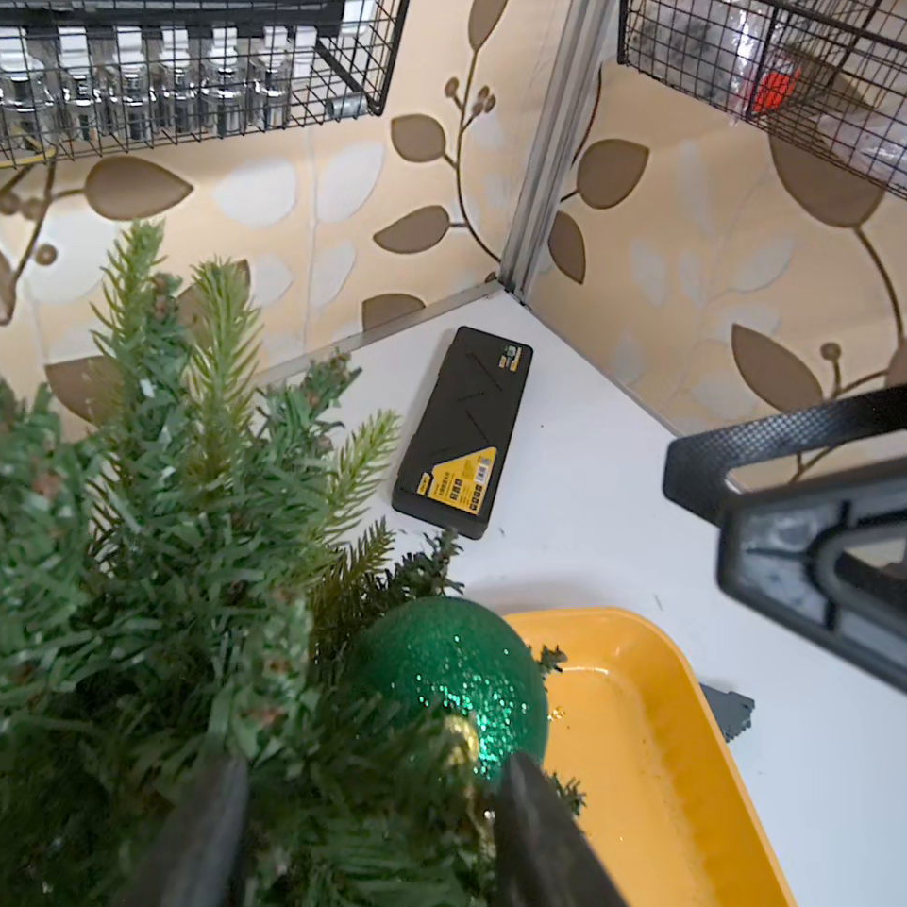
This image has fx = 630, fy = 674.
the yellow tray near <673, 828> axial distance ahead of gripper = 203 millimetres
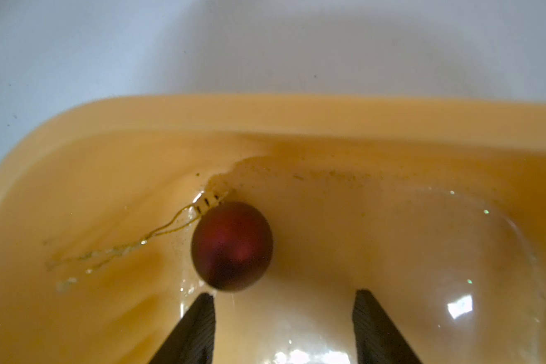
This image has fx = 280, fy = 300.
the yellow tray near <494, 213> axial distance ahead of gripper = 10 millimetres
